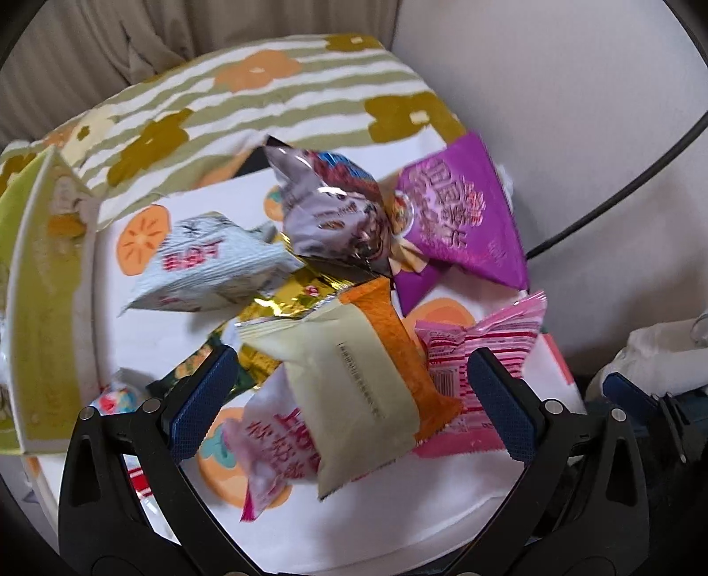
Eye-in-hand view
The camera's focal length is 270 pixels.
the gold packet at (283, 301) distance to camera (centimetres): 16.9
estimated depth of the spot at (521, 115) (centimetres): 56.6
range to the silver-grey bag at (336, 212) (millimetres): 161
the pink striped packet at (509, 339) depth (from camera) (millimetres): 159
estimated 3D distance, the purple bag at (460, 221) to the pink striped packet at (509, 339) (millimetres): 86
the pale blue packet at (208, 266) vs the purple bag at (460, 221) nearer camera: pale blue packet
